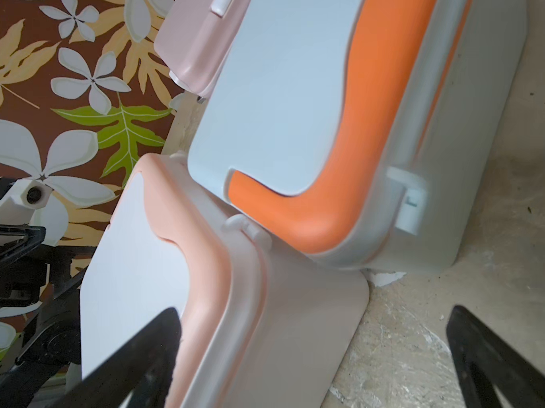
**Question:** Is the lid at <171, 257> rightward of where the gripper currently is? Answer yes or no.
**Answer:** No

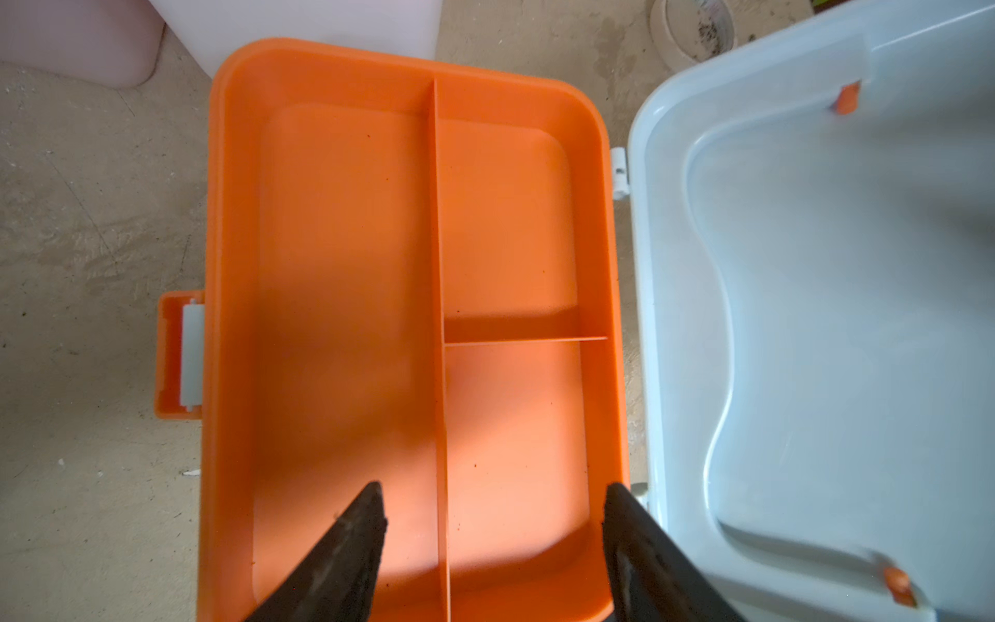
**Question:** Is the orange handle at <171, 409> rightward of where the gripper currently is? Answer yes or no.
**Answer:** No

